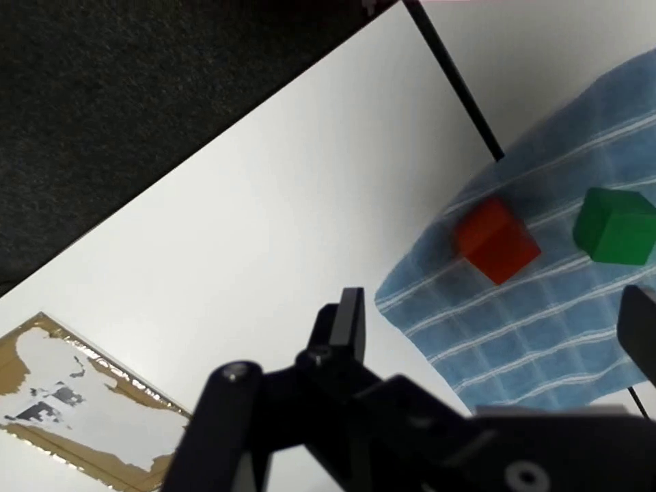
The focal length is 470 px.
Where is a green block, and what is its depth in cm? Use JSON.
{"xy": [618, 226], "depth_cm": 39.5}
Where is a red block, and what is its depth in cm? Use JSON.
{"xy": [497, 244], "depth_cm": 39.9}
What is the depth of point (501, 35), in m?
0.358
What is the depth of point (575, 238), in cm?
45.1
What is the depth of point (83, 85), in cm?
107.7
